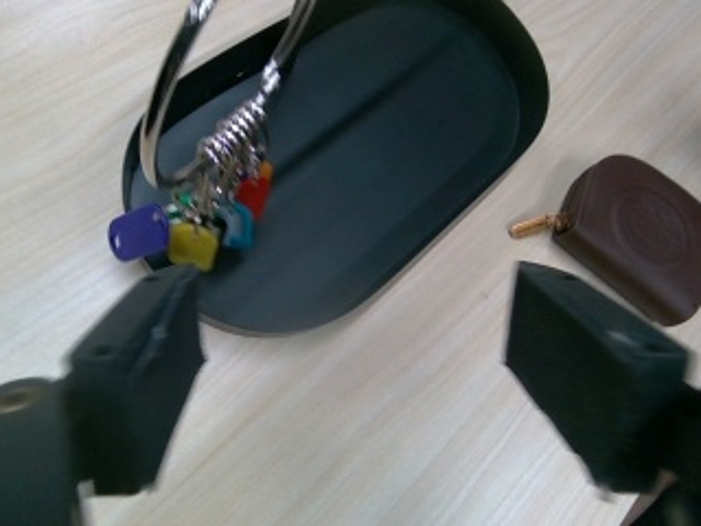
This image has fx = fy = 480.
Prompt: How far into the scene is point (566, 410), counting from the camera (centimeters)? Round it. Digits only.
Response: 8

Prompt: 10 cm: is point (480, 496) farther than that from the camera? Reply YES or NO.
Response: YES.

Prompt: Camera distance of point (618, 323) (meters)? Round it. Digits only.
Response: 0.08

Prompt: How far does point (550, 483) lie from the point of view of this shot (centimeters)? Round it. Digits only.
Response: 28

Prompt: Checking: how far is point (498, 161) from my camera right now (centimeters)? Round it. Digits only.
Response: 33

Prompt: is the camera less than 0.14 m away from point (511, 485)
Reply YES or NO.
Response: NO.

